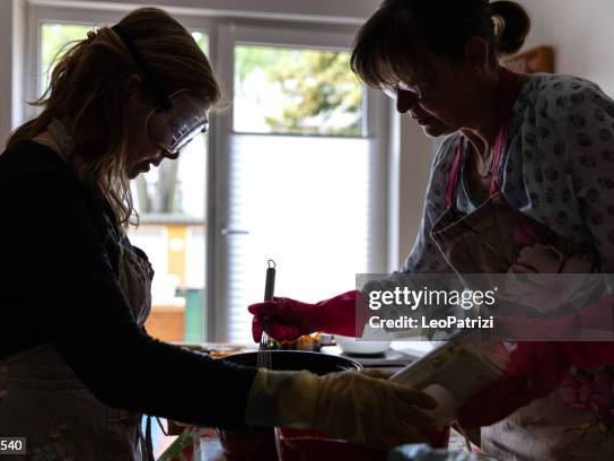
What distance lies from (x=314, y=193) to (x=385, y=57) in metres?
2.03

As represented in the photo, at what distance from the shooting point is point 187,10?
9.42 feet

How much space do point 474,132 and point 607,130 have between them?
278mm

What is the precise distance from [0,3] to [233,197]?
50.6 inches

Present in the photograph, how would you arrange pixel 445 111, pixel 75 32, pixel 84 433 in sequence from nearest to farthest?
pixel 84 433 < pixel 445 111 < pixel 75 32

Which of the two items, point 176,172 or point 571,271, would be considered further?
point 176,172

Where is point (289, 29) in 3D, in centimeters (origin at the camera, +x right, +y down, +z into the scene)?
(-8, -97, 304)

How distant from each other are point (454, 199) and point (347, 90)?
2.05 m

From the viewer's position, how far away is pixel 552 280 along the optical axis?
95 centimetres

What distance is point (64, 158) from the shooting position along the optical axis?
911 millimetres

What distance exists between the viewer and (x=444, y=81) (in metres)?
1.04

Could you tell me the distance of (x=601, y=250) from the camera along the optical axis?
86 cm

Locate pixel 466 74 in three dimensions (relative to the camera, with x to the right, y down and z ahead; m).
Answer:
(0.26, -0.26, 1.04)

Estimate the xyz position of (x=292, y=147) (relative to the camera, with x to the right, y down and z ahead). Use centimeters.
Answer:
(-7, -40, 303)

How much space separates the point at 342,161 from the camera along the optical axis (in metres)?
3.11

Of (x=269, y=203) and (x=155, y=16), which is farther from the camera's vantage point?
(x=269, y=203)

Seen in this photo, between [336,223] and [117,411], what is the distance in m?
2.23

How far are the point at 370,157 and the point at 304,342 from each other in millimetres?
1389

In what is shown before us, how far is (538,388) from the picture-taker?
76cm

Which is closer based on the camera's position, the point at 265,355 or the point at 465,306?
the point at 265,355

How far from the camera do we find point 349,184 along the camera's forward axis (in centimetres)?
311

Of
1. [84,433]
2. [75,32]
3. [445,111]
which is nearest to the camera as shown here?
[84,433]

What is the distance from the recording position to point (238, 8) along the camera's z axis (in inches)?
113
